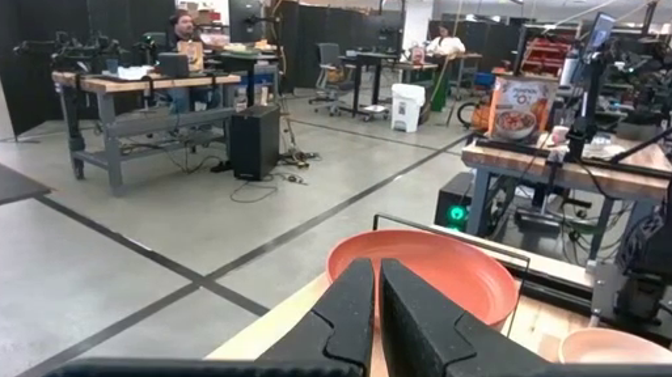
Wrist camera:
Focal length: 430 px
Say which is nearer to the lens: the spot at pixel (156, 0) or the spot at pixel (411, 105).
the spot at pixel (156, 0)
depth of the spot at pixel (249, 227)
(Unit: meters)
about 2.89 metres
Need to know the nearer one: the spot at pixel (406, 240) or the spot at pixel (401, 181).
the spot at pixel (406, 240)
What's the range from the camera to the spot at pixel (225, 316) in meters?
about 1.98 metres
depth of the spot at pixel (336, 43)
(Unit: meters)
about 5.89 metres
